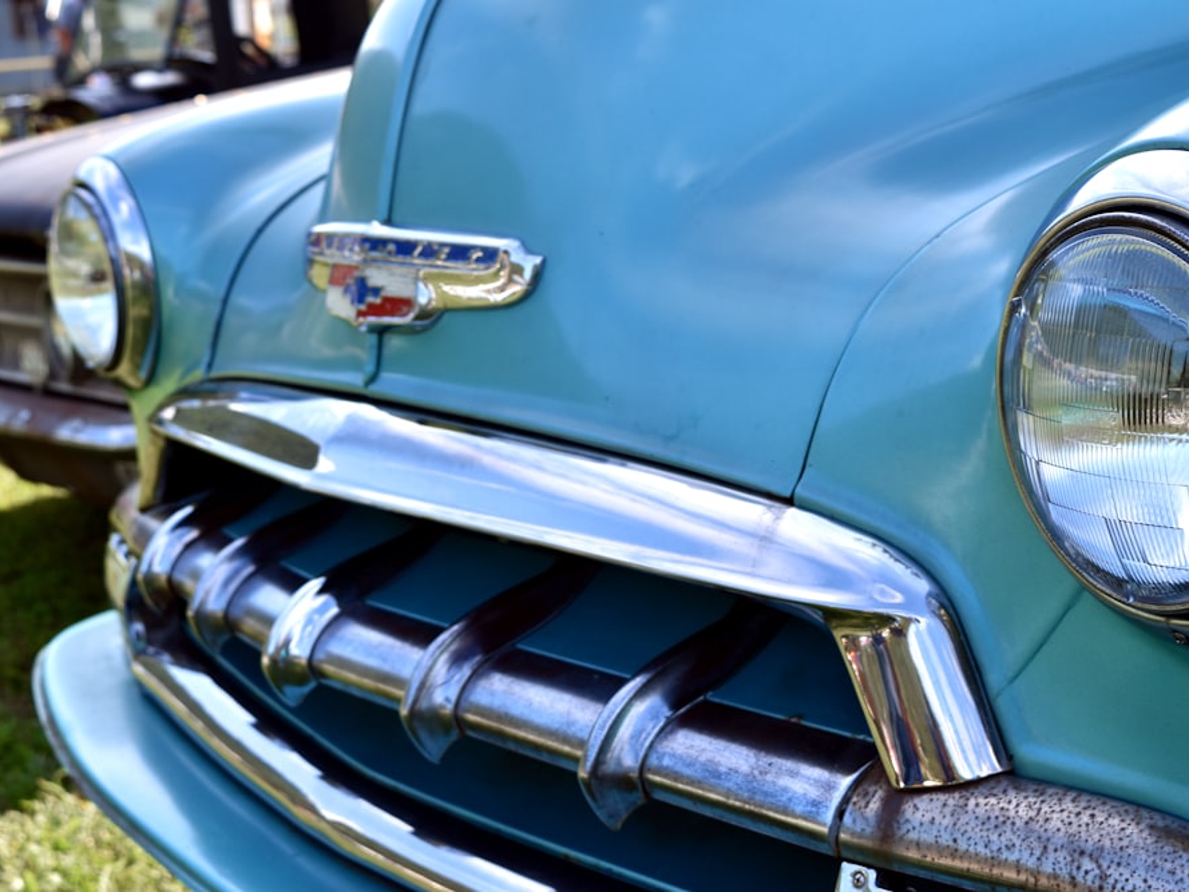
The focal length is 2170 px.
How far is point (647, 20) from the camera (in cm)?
172.3
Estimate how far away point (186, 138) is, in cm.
223.0
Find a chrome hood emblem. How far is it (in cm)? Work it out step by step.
Location: (412, 272)
Endpoints: (310, 272), (535, 274)
Size in the image = √((535 - 310)² + (274 - 272)²) = 225 px
Physical size ≈ 18.5 cm
Depth = focal length × physical size / size in the image = 2170 × 18.5 / 225 = 178.4 cm
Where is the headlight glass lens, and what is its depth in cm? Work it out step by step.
Location: (84, 280)
Endpoints: (71, 189), (98, 369)
Size in the image = √((98 - 71)² + (369 - 189)²) = 182 px
Physical size ≈ 18.0 cm
Depth = focal length × physical size / size in the image = 2170 × 18.0 / 182 = 214.6 cm
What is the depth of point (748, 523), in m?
1.504
